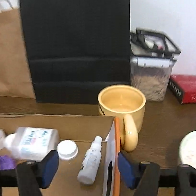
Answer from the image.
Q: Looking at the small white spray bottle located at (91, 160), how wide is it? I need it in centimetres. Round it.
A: roughly 3 cm
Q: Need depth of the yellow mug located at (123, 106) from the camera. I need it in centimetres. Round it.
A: roughly 39 cm
